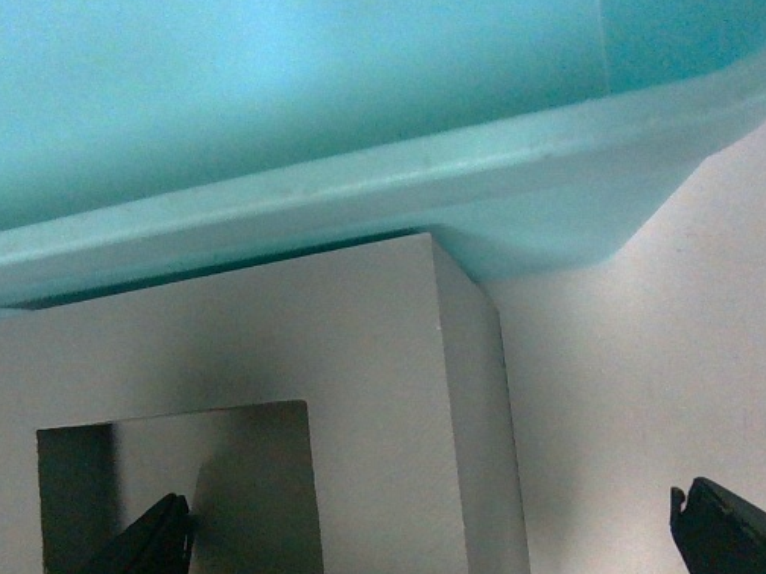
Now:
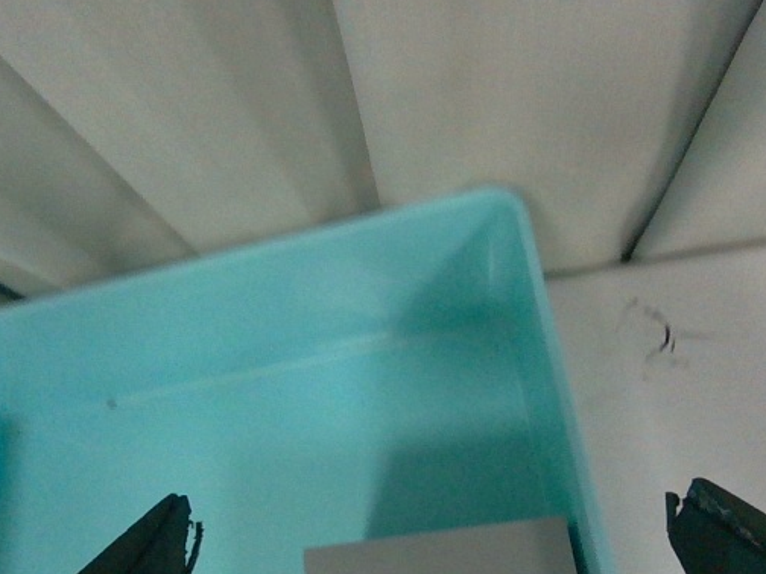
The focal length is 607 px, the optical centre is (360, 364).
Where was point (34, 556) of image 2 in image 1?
out of view
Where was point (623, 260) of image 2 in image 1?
out of view
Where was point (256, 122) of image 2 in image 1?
out of view
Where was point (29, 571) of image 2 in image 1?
out of view
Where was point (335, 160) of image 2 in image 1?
out of view
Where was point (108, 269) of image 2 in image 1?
out of view
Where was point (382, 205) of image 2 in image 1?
out of view
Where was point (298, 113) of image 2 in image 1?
out of view
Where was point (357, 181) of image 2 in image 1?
out of view
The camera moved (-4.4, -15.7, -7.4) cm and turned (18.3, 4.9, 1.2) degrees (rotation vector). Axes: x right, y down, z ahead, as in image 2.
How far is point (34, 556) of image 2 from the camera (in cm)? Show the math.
Match in image 1: out of view, so can't triangulate
Estimated depth ~ 33.2 cm
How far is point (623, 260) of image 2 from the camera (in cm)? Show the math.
Match in image 1: out of view, so can't triangulate
Estimated depth ~ 30.6 cm
